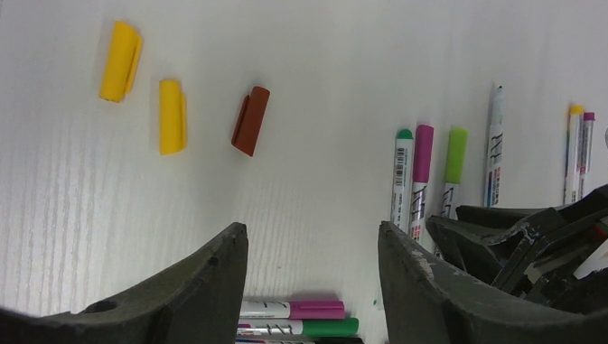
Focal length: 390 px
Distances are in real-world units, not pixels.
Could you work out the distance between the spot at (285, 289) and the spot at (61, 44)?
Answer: 19.2 cm.
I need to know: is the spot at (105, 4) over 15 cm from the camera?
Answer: Yep.
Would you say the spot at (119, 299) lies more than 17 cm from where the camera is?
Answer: Nope.
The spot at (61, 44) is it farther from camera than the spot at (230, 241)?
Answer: Yep.
